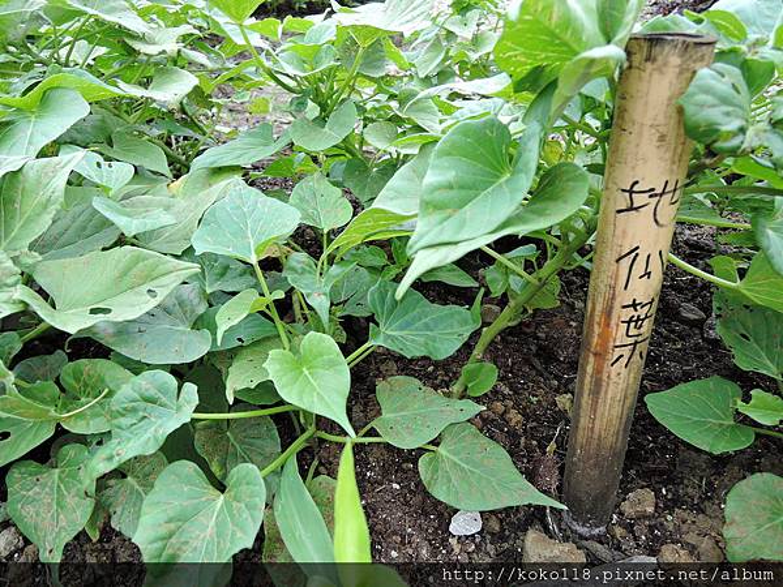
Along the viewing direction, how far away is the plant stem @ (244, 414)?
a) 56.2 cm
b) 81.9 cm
a)
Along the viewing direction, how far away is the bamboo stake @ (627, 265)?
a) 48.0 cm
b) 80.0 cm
a)
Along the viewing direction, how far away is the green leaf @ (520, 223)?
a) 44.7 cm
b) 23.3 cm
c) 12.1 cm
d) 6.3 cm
a)
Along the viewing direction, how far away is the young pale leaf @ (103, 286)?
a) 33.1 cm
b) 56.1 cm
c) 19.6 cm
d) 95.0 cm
b)
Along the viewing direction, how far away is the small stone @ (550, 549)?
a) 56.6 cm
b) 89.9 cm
a)
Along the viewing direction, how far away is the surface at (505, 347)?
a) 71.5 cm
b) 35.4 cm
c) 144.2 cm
a)
